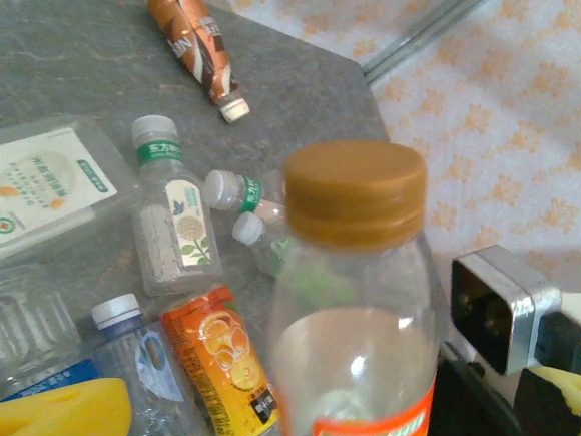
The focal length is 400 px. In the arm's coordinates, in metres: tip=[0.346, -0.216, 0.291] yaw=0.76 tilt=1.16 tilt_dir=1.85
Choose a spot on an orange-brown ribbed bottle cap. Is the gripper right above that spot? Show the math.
Orange-brown ribbed bottle cap: at (355, 197)
Going straight down, the gripper lands at: (33, 430)
Gap right in the image ≈ -0.007 m (measured parallel to the ground, though from here the point appears right of the landing spot)
Gap up in the image ≈ 0.042 m
Image right, in the arm's axes = (cos(yaw), sin(yaw)) = (cos(0.76), sin(0.76)) = (0.725, 0.689)
Image up, in the arm's axes = (-sin(yaw), cos(yaw)) = (-0.689, 0.725)
Move = gap right × image right + gap up × image up = -0.007 × (0.725, 0.689) + 0.042 × (-0.689, 0.725) = (-0.034, 0.026) m
Goal = tip + move = (0.346, -0.216) + (-0.034, 0.026) = (0.312, -0.190) m
Distance to move = √((-0.034)² + 0.026²) = 0.043 m
Lined up (within 0.02 m)? 0.043 ≥ 0.02, so no
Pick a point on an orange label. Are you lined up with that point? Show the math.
Orange label: at (205, 330)
Going straight down, the gripper lands at: (33, 430)
Gap right in the image ≈ 0.086 m
Gap up in the image ≈ 0.074 m
Image right, in the arm's axes = (cos(yaw), sin(yaw)) = (cos(0.76), sin(0.76)) = (0.725, 0.689)
Image up, in the arm's axes = (-sin(yaw), cos(yaw)) = (-0.689, 0.725)
Move = gap right × image right + gap up × image up = 0.086 × (0.725, 0.689) + 0.074 × (-0.689, 0.725) = (0.011, 0.113) m
Goal = tip + move = (0.346, -0.216) + (0.011, 0.113) = (0.357, -0.103) m
Distance to move = √(0.011² + 0.113²) = 0.114 m
Lined up (within 0.02 m)? 0.114 ≥ 0.02, so no
